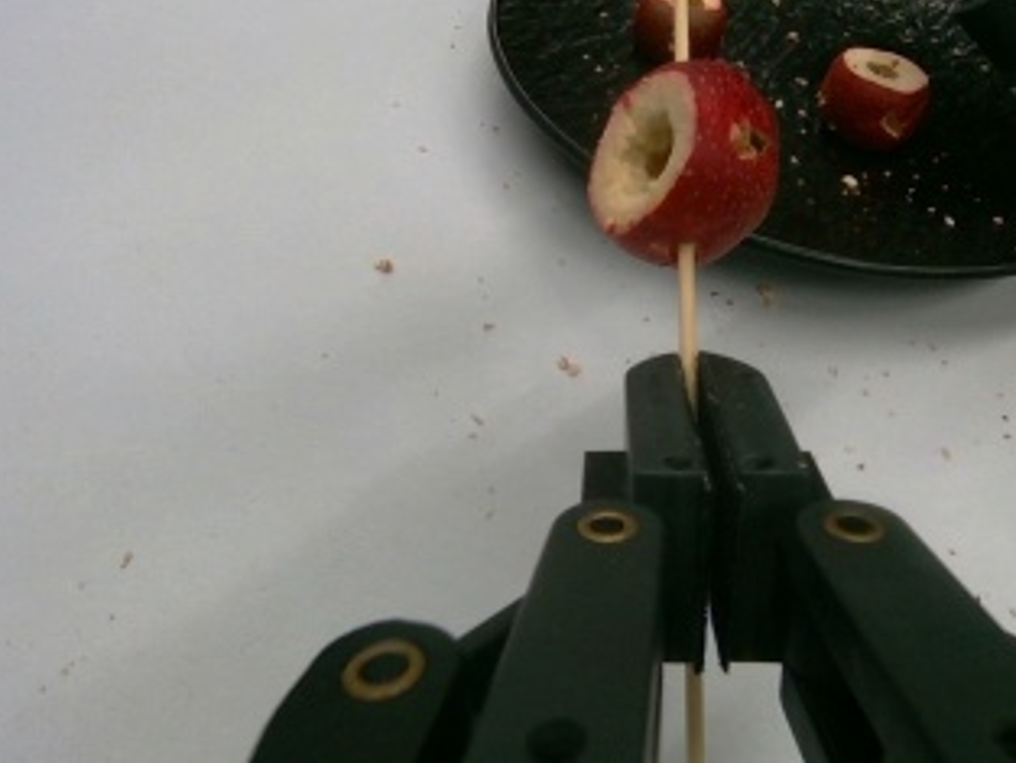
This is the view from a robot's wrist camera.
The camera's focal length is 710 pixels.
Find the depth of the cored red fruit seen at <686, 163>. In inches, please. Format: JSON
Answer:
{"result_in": 3.4}
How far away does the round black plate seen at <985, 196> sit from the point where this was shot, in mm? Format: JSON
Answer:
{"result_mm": 198}
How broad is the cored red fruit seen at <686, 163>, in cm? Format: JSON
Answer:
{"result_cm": 2.6}
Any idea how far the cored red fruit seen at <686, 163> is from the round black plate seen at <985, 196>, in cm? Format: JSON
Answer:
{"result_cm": 15.0}
